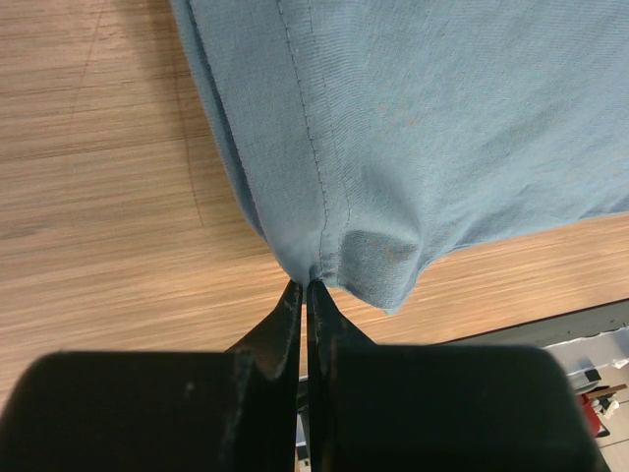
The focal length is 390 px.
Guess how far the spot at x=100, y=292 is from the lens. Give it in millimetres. 150 mm.
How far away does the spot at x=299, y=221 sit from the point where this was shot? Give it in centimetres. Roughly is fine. 13 cm.
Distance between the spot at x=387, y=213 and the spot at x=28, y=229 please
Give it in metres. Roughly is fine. 0.11 m.
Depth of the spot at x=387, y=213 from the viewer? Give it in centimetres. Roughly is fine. 14 cm.
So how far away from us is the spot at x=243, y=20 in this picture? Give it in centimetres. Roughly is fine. 8 cm.
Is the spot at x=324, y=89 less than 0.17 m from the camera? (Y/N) Y.
